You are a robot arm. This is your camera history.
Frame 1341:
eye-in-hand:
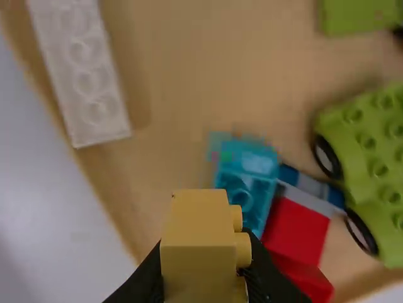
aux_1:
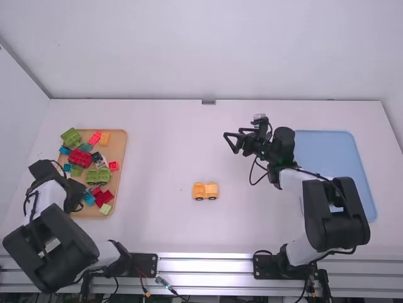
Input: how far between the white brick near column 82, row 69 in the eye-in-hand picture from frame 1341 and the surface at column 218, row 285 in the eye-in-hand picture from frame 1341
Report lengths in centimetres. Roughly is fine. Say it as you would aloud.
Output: thirteen centimetres
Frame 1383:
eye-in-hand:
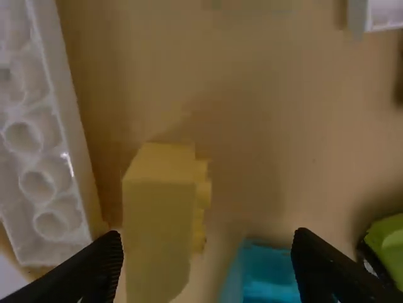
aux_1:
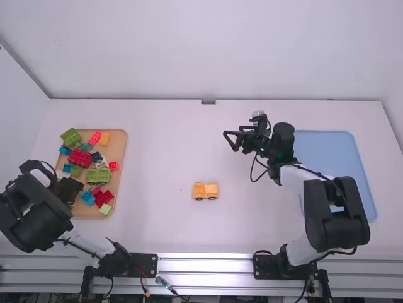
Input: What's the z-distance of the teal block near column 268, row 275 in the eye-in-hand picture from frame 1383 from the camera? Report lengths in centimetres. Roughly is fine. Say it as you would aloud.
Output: ten centimetres
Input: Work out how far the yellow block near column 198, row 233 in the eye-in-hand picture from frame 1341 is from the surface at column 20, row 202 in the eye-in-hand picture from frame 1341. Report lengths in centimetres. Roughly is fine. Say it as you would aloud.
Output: fifteen centimetres
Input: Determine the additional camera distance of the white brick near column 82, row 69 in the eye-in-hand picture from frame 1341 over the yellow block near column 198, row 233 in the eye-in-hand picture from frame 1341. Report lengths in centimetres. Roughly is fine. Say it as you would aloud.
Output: seven centimetres
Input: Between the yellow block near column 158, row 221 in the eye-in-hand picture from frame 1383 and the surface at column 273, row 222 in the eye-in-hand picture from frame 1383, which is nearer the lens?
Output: the yellow block near column 158, row 221 in the eye-in-hand picture from frame 1383
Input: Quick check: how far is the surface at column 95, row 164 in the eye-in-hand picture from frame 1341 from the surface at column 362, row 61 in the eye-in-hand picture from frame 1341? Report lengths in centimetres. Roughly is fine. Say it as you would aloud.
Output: seventeen centimetres
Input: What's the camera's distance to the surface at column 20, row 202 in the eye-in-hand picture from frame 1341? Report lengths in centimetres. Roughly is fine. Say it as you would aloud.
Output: fifteen centimetres
